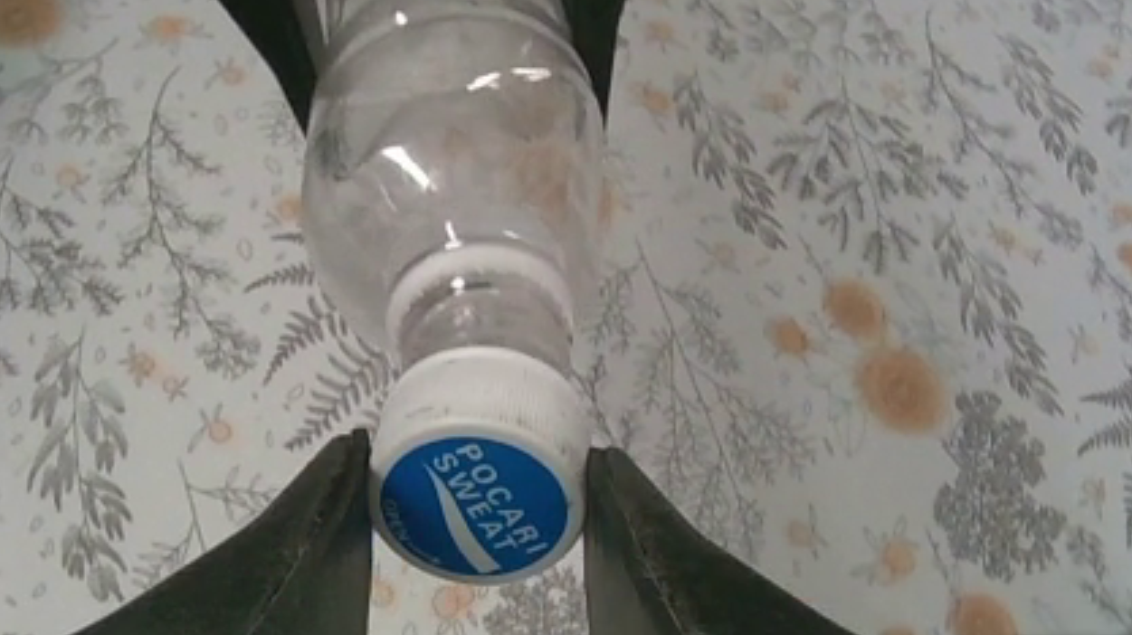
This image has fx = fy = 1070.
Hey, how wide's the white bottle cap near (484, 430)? approximately 2.7 cm
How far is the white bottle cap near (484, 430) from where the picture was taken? approximately 13.4 cm
